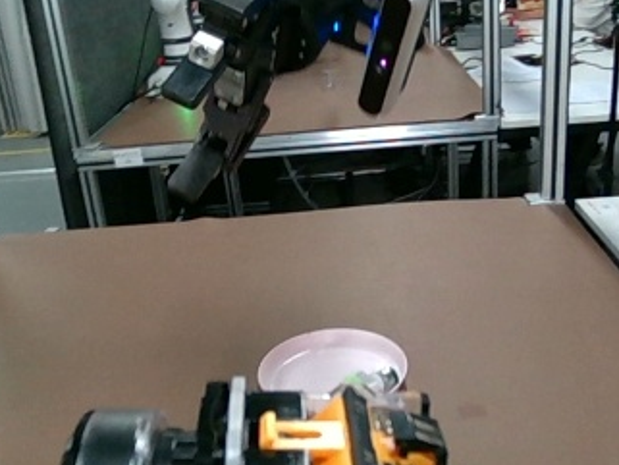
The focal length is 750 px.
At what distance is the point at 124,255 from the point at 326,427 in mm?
1264

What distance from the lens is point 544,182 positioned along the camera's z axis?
145.2 cm

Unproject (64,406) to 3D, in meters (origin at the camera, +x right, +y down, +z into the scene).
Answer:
(-0.304, 0.216, 0.929)

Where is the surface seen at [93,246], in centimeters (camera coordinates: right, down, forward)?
(-40.9, 2.6, 141.9)

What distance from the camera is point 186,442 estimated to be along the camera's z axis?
0.136m

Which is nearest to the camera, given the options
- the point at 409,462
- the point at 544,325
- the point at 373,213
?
the point at 409,462

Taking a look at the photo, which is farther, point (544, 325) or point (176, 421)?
point (544, 325)

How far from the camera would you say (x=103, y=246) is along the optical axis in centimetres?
141.6

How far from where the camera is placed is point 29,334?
1109 millimetres

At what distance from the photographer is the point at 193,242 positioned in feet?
4.557

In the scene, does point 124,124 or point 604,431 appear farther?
point 124,124

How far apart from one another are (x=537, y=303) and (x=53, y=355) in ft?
2.260

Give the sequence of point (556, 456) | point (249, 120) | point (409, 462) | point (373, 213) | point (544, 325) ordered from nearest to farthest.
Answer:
point (409, 462) < point (249, 120) < point (556, 456) < point (544, 325) < point (373, 213)

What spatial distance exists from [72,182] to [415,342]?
129.5cm

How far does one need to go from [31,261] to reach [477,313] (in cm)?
81.3

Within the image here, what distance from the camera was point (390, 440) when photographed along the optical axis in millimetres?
137

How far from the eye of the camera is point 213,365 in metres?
0.987

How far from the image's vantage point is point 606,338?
0.967 metres

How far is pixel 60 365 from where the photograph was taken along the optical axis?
1.019 m

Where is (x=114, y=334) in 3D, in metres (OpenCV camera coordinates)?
(-0.283, 0.149, 1.088)

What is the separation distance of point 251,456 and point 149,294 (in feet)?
3.616

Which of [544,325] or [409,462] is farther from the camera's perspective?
[544,325]

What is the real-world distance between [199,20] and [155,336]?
652 millimetres
